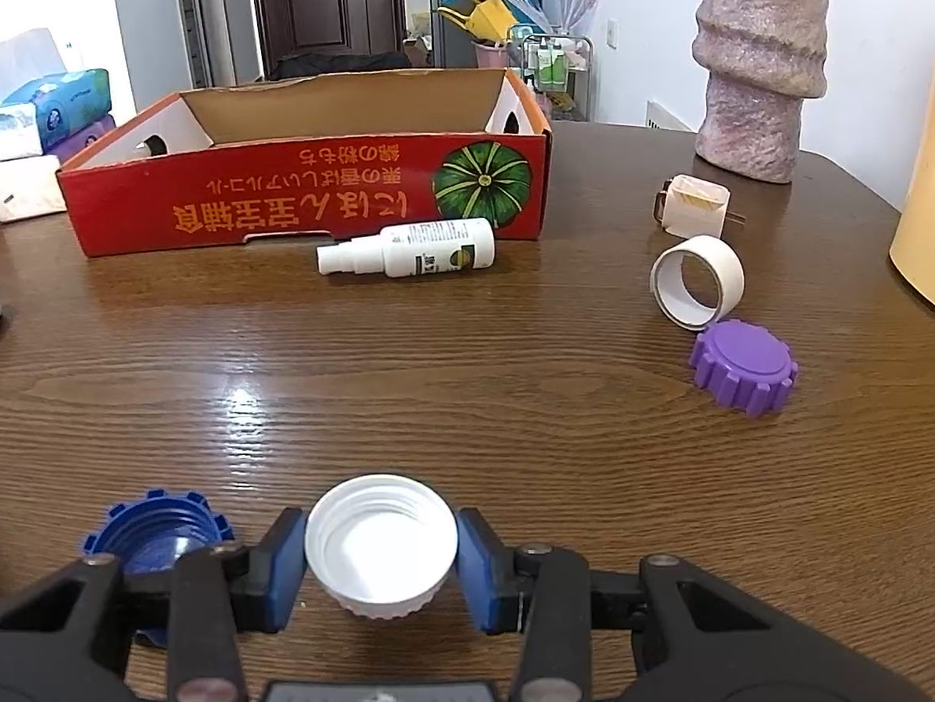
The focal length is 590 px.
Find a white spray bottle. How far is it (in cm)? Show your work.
Position in the image: (420, 249)
Edges: (316, 259), (495, 242)
Apparent size = √((495 - 316)² + (259 - 242)²) = 180 px
Real size ≈ 9.9 cm
Depth = focal length · real size / apparent size = 590 · 9.9 / 180 = 32.5 cm
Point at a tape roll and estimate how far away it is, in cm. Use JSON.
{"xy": [695, 293], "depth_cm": 30.0}
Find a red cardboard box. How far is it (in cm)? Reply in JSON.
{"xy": [318, 186], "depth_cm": 34.4}
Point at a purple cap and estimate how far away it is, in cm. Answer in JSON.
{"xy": [744, 367], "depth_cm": 22.6}
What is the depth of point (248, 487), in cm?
22.0
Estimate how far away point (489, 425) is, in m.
0.24
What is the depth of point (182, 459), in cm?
23.3
